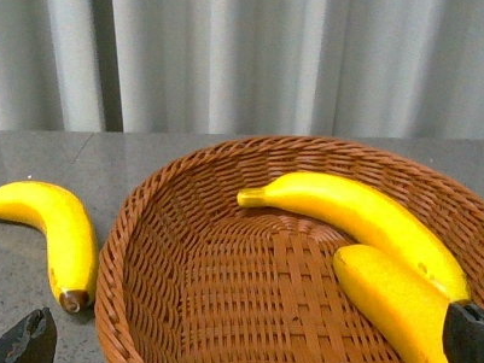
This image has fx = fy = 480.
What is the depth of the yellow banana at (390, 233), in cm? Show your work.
Physical size ~ 15.9 cm
Endpoints: (271, 181), (459, 264)
Apparent size = sqrt((459 - 271)**2 + (264 - 181)**2) = 206 px
Depth = focal length * physical size / apparent size = 480 * 15.9 / 206 = 37.0 cm
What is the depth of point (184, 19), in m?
0.603
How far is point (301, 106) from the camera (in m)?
0.639
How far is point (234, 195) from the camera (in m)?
0.422
